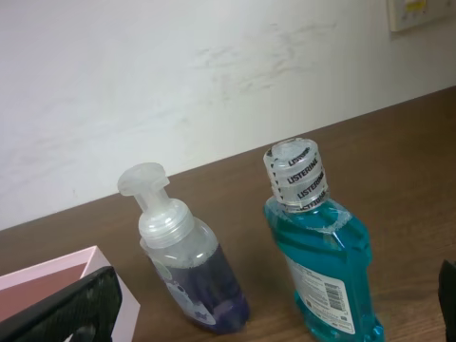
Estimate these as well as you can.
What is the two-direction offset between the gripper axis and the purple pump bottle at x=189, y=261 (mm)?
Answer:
It's 59mm left and 89mm down in the gripper's frame.
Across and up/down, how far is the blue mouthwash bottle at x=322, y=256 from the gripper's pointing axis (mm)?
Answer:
You'd move 31mm right and 46mm down.
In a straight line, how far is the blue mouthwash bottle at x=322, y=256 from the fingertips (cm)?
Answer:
9cm.
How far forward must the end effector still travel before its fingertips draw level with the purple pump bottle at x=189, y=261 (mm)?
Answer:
112mm or so.
